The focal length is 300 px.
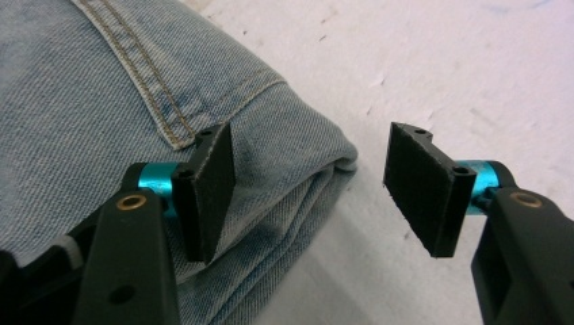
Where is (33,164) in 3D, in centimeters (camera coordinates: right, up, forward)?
(-8.4, -0.1, 9.7)

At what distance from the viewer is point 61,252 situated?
0.064m

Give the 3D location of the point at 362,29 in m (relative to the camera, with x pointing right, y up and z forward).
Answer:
(0.042, 0.074, 0.164)

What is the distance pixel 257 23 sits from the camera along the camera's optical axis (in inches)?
6.73

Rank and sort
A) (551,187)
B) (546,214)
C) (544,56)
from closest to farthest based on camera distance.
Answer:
(546,214) < (551,187) < (544,56)

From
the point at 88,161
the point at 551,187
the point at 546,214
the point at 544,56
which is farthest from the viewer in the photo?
the point at 544,56

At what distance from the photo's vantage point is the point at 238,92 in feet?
0.357

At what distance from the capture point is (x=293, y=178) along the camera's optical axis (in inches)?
3.79

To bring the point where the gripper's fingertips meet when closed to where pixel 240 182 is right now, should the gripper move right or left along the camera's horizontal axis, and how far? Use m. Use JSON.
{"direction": "left", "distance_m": 0.025}

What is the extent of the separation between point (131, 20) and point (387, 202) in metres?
0.127

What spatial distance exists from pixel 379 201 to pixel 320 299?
0.046m

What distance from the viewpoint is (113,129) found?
0.102 metres

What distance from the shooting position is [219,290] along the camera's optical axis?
9.2 centimetres

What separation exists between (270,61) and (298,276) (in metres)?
0.109

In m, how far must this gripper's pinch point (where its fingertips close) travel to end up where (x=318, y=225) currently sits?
0.021

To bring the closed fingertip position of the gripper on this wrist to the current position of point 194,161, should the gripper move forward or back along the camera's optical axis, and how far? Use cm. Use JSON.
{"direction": "back", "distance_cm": 3.4}

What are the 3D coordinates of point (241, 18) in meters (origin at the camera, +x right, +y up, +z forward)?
(-0.027, 0.085, 0.174)

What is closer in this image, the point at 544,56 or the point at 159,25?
the point at 159,25

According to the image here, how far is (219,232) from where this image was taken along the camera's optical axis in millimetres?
86

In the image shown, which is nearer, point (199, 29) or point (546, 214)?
point (546, 214)

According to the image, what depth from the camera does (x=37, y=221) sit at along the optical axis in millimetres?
94

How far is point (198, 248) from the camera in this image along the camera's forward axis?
0.246ft

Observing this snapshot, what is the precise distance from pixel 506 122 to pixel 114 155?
0.541 feet

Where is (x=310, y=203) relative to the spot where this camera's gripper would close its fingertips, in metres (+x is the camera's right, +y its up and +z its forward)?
(0.000, -0.009, -0.001)

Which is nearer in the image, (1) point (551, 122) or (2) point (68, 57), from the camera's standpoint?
(2) point (68, 57)

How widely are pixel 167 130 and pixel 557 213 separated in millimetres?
111

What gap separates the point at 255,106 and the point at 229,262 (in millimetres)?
55
